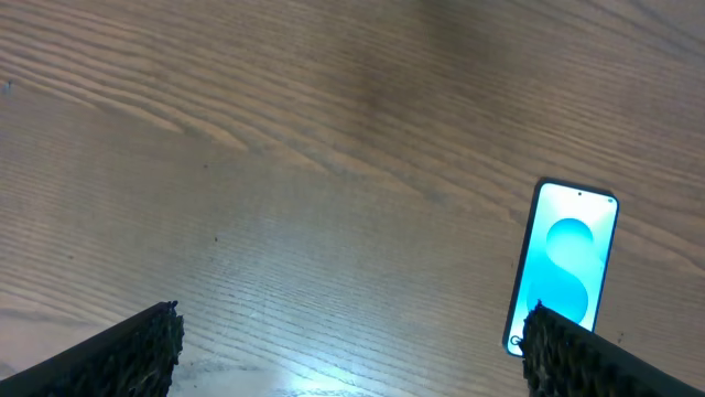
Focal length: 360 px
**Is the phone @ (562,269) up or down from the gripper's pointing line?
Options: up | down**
down

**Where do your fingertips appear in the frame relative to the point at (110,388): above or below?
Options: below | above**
above

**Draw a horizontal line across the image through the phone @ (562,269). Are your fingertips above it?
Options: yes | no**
no

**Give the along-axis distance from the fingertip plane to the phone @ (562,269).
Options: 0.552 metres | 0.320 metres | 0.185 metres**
0.185 metres

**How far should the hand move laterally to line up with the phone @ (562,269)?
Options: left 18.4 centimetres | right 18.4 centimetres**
right 18.4 centimetres

